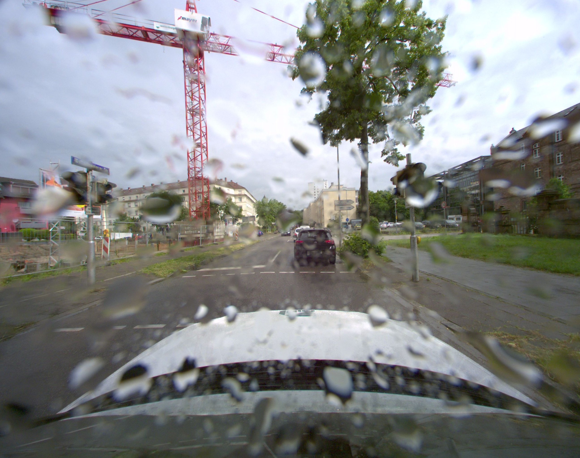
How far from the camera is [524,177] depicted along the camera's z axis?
43.9 metres

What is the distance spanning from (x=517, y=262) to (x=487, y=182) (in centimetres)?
6373

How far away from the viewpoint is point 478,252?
8.57m

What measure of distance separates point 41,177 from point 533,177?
6586 cm

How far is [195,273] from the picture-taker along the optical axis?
27.1 ft

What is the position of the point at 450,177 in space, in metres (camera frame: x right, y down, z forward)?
(47.48, -14.96, 65.63)

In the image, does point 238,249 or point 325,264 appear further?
point 238,249

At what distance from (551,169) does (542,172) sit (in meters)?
1.24

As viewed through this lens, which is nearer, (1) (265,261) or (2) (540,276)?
(2) (540,276)

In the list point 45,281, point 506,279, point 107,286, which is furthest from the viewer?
point 45,281

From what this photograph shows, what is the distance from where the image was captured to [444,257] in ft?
27.1

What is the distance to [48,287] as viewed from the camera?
5878 mm

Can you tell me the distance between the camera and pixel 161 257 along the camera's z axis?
12.1 m

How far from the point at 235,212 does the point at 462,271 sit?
47.7m

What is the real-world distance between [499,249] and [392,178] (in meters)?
6.45

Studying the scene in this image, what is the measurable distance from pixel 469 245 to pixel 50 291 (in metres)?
15.4

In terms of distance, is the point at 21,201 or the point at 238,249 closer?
the point at 238,249

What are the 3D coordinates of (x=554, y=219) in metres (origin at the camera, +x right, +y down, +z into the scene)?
(15.22, -0.49, 12.68)

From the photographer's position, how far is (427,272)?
6.16m

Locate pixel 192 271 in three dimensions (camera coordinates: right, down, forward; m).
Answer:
(-4.25, 1.80, 9.04)

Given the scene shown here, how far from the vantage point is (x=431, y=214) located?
248ft

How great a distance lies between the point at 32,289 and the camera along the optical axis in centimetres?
570

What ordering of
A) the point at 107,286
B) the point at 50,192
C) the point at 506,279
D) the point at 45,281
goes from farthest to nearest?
the point at 50,192
the point at 45,281
the point at 107,286
the point at 506,279
